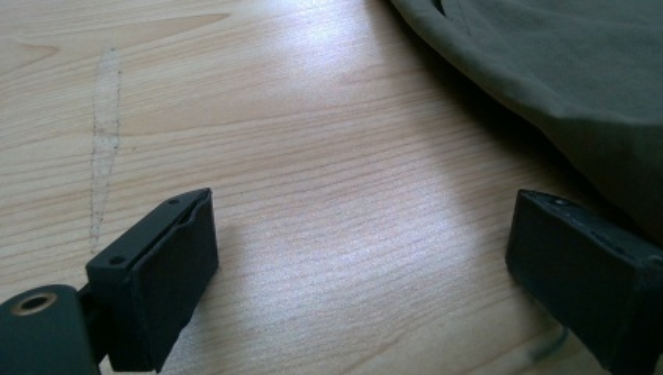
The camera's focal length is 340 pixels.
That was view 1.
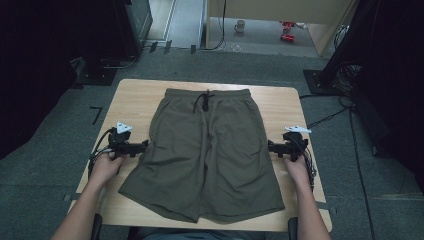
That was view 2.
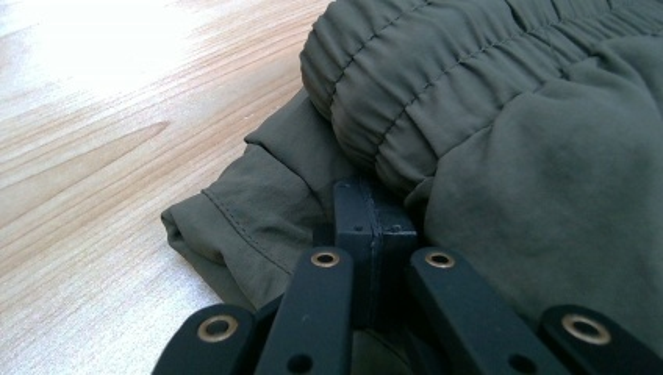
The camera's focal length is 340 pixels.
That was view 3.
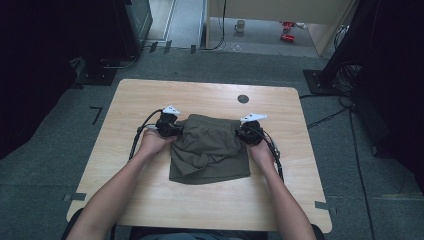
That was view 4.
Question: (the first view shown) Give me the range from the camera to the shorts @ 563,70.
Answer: roughly 12.6 cm

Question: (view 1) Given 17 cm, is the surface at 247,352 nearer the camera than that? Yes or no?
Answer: yes

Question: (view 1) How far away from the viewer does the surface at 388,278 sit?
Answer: roughly 9.9 cm

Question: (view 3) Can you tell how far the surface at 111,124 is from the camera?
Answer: roughly 12.0 cm

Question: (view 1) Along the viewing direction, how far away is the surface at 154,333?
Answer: roughly 6.3 cm

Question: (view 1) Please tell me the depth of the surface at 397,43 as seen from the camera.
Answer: roughly 14.5 cm

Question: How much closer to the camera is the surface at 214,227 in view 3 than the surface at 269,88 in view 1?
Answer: 4.4 cm

